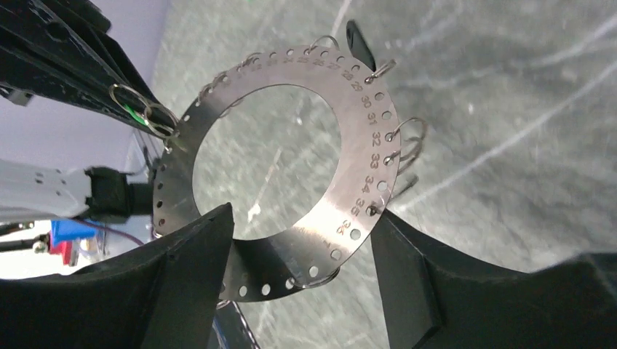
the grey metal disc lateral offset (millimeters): right: 1
